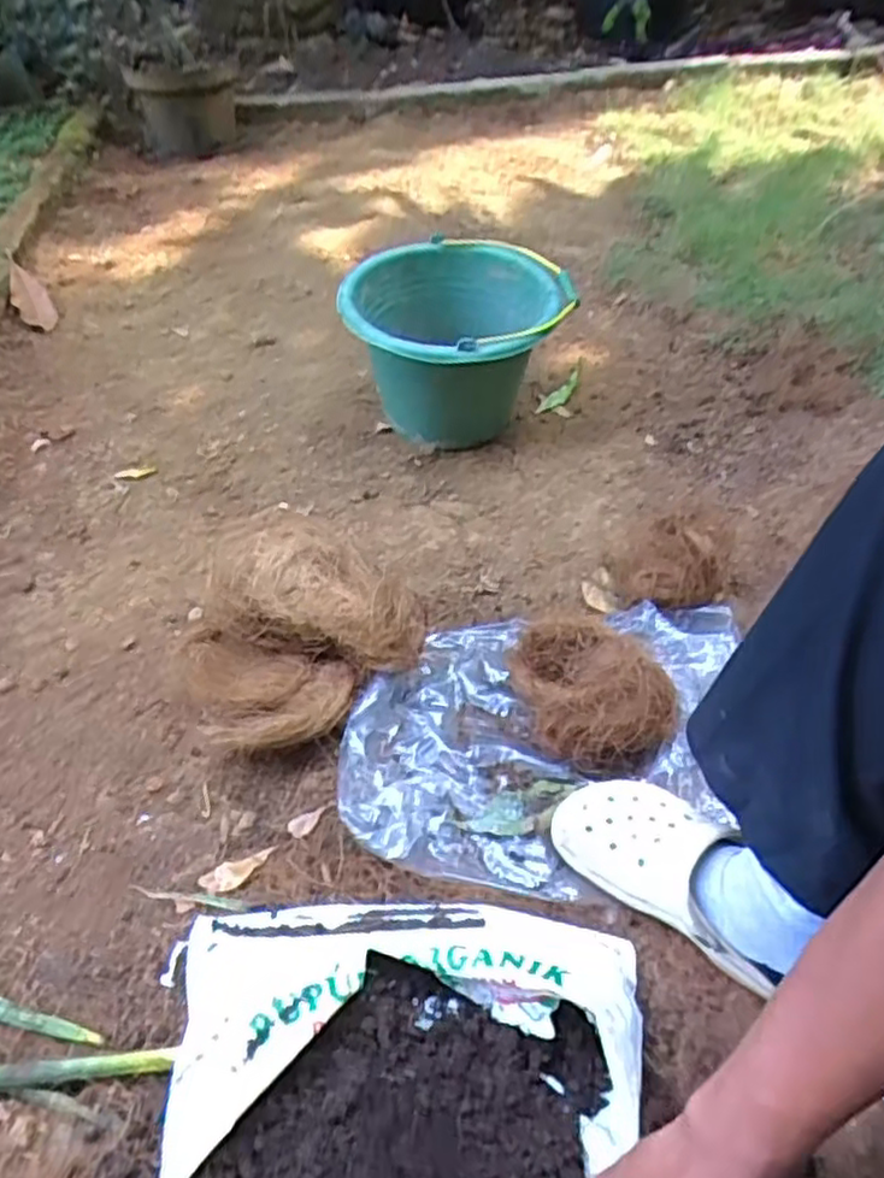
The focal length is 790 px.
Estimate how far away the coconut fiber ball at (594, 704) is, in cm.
75.0
